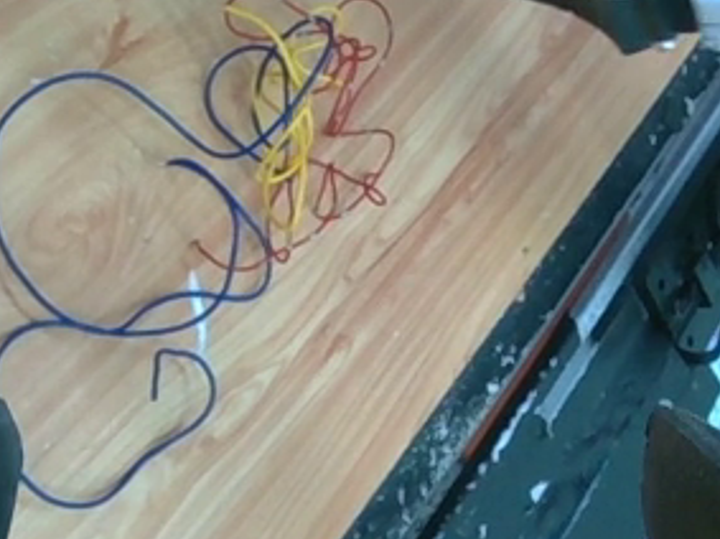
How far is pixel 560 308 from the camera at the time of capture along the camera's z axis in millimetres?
546

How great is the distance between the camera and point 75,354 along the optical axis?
36.2 cm

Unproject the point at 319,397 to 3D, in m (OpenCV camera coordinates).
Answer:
(-0.016, 0.051, 0.433)

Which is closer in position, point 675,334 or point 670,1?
point 670,1

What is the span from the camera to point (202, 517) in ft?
1.287

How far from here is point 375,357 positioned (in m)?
0.456

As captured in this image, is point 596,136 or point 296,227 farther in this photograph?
point 596,136

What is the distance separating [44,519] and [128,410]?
0.151 feet

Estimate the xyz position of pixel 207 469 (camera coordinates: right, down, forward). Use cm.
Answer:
(-5.5, 7.2, 39.5)

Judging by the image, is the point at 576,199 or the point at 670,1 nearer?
the point at 670,1

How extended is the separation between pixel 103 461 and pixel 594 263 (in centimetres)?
29.4

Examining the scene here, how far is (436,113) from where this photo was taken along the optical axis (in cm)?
49.0

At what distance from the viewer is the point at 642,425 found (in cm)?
57.1

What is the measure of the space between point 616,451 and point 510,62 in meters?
0.202

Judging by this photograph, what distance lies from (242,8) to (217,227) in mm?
85

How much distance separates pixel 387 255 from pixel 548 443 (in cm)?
13.4

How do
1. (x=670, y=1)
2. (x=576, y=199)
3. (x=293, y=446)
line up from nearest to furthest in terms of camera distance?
(x=670, y=1), (x=293, y=446), (x=576, y=199)

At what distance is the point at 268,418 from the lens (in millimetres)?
415

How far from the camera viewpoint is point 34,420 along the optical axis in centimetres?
35.0

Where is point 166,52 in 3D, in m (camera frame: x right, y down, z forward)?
(-0.070, -0.078, 0.395)

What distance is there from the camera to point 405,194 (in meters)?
0.475

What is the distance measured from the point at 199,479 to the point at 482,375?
160 mm

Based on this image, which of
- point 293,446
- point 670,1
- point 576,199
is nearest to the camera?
point 670,1
